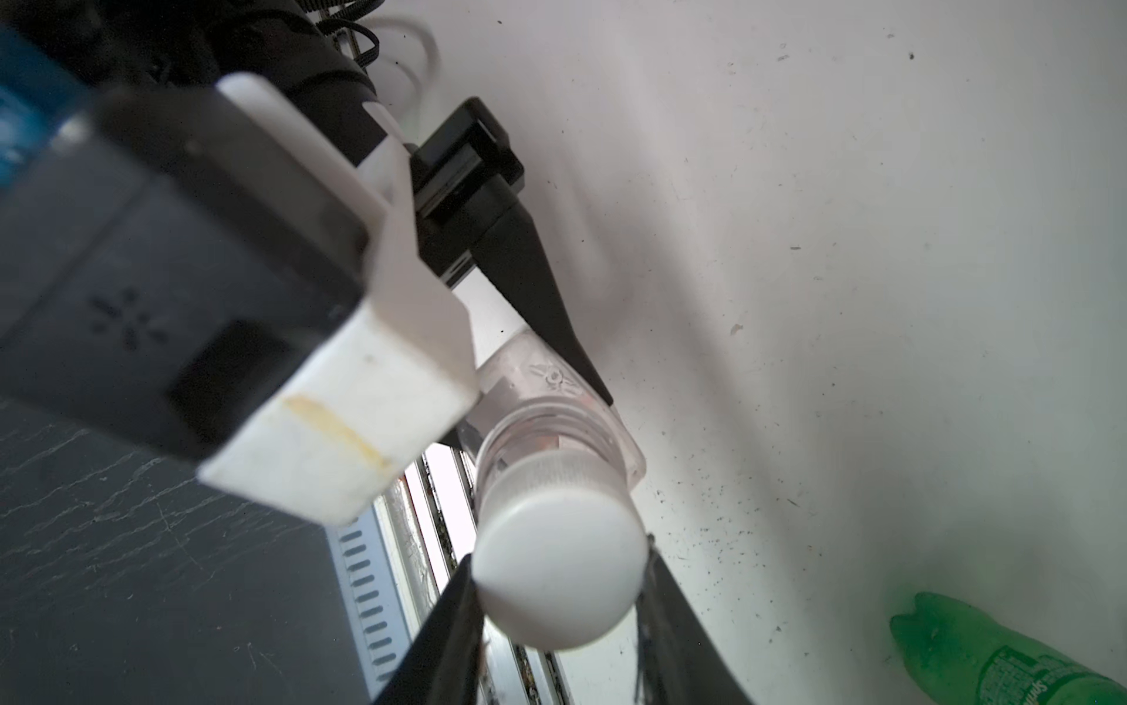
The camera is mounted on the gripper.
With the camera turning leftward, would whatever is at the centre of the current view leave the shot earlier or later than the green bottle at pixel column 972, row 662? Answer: later
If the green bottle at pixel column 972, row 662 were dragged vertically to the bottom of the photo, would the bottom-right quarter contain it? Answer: yes
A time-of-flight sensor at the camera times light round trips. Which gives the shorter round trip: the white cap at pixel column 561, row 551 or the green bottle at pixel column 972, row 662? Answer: the white cap
